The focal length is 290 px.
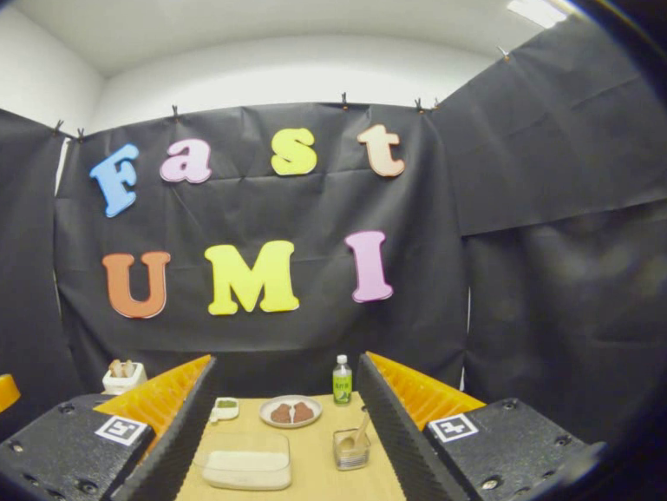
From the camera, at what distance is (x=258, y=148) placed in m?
1.18

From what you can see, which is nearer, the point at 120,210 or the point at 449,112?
the point at 120,210

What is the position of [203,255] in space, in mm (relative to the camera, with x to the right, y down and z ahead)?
(-530, 25, 1051)

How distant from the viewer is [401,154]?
132.9 centimetres

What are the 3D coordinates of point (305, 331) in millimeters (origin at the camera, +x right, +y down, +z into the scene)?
(-103, 368, 1074)

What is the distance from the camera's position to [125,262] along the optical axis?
3.055 feet

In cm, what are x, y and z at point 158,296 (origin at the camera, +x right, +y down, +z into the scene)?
(-70.6, 21.9, 96.0)

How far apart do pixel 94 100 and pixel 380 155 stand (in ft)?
6.95

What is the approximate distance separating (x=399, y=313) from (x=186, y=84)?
6.572ft

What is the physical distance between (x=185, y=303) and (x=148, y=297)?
0.17m

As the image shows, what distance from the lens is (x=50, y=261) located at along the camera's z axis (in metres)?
0.71

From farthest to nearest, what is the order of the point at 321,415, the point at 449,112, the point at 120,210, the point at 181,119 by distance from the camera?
the point at 449,112
the point at 181,119
the point at 120,210
the point at 321,415

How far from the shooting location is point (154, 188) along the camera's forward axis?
40.21 inches

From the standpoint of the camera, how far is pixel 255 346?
102.4cm

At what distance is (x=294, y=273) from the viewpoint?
44.03 inches

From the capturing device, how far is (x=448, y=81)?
1665 millimetres

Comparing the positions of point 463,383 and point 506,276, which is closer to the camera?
point 506,276

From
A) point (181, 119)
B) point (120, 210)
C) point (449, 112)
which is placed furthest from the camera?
point (449, 112)

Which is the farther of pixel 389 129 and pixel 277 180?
pixel 389 129

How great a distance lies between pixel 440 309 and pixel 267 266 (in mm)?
796

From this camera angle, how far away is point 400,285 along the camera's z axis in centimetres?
118.7

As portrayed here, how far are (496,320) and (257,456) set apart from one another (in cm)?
103.6

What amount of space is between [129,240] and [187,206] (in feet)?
1.03
